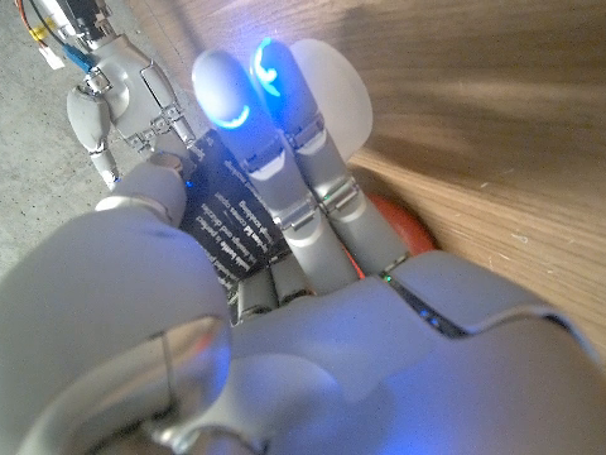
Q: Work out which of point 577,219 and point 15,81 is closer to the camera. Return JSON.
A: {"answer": "point 577,219"}
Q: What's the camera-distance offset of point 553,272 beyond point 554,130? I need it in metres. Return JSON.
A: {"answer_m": 0.044}
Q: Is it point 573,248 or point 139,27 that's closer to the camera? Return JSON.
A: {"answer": "point 573,248"}
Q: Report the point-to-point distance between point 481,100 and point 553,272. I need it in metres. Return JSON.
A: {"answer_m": 0.098}
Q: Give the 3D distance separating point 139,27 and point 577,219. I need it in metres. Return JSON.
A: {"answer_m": 0.918}
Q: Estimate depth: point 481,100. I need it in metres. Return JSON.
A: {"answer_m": 0.130}
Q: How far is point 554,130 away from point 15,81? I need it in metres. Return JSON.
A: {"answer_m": 0.924}
